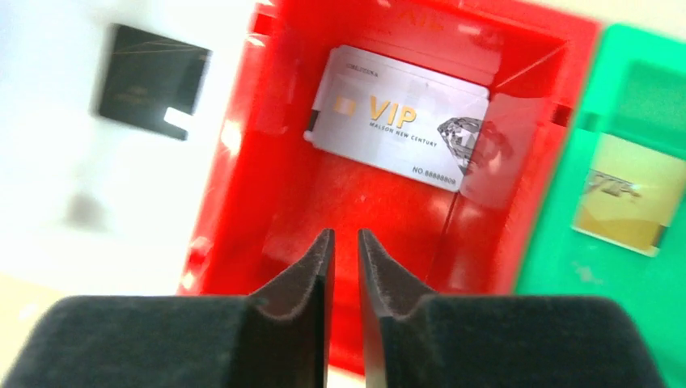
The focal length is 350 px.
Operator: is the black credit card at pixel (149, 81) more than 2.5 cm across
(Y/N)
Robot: Y.
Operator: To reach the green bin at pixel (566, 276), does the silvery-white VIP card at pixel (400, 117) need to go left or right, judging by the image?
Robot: Right.
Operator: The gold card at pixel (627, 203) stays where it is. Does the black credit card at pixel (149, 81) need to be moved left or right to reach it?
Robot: Right.
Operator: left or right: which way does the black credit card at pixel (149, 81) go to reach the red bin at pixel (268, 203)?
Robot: Right.
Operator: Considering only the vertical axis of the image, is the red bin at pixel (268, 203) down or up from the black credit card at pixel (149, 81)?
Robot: Down.
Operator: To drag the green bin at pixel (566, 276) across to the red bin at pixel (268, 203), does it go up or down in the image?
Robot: Up.
